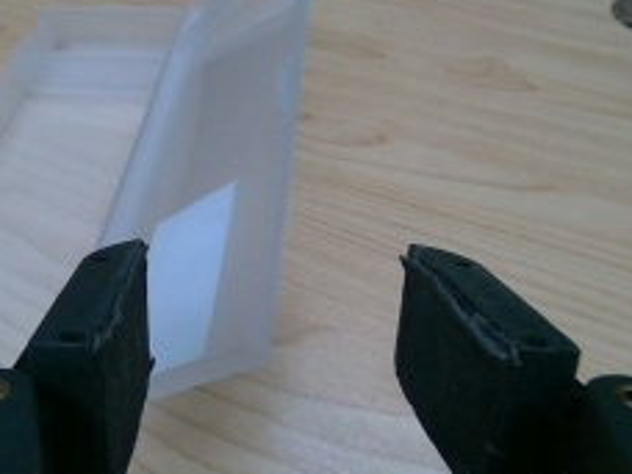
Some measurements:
1. How far off is pixel <547, 4> from whoever took this picture? Tell me briefly.
Pixel <547, 4> sits about 33.4 centimetres away.
2. Please tell me the depth of pixel <217, 442> as seen from the camera. Tell me briefly.
About 16.1 centimetres from the camera.
3. Pixel <514, 62> is how far from the camera? Tell me briefly.
That's 29.6 centimetres.
4. Tell me how far into the scene pixel <45, 200> sits, measured from the camera. Tell me briefly.
The camera is 21.9 centimetres from pixel <45, 200>.
5. What's the distance to pixel <516, 453> from the camera position? Tell me briefly.
Its depth is about 7.7 centimetres.
6. distance from pixel <345, 406> to pixel <516, 453>? Tell me briefly.
It comes to 9.8 centimetres.
